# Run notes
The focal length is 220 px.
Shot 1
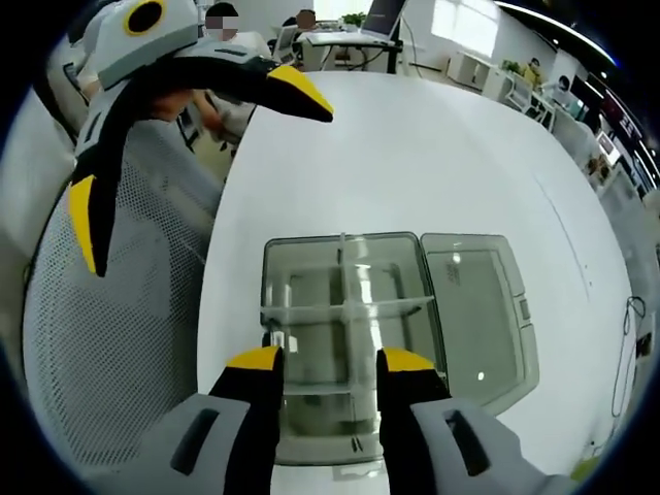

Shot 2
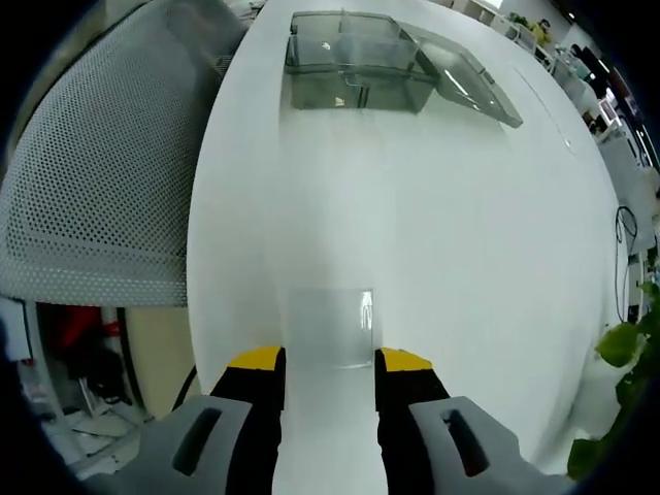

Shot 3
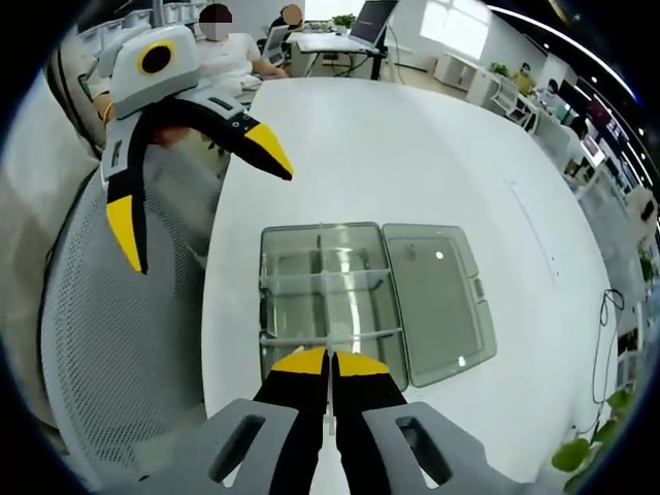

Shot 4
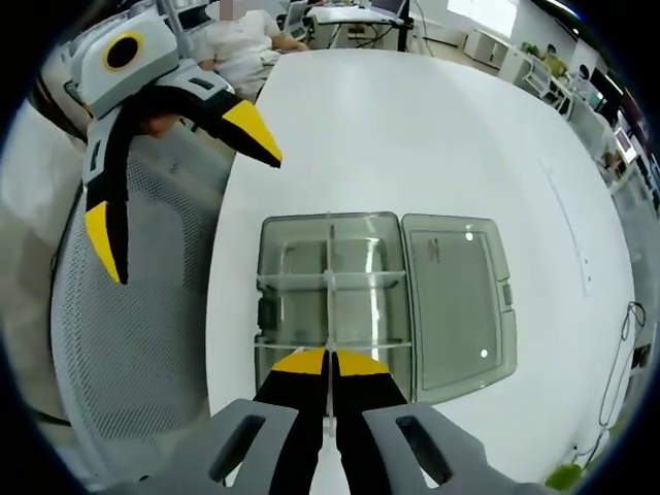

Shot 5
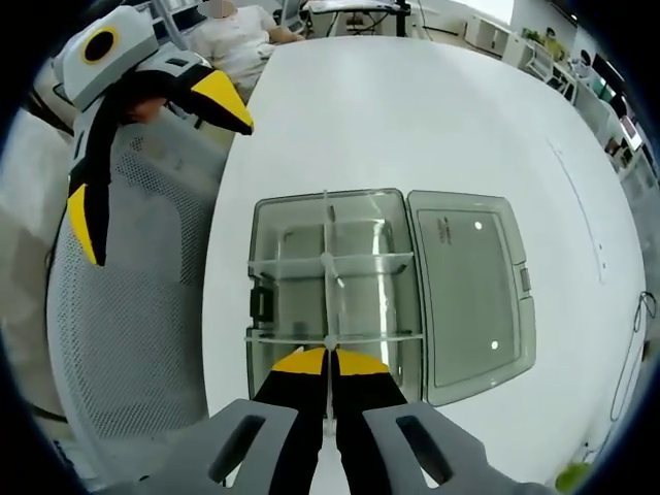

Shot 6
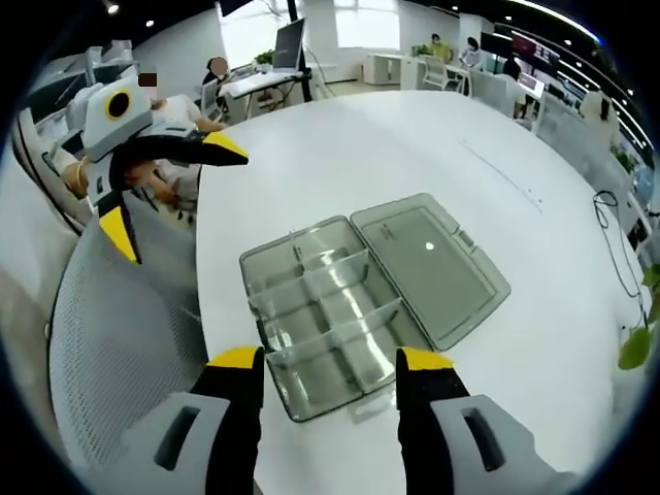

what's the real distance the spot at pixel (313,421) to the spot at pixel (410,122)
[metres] 0.626 m
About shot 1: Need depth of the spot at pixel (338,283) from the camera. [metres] 0.190 m
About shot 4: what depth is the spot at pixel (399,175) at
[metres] 0.247 m
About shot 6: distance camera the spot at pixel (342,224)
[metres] 0.224 m
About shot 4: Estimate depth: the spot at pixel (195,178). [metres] 0.246 m
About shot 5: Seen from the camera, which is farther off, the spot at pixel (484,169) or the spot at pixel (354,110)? the spot at pixel (354,110)
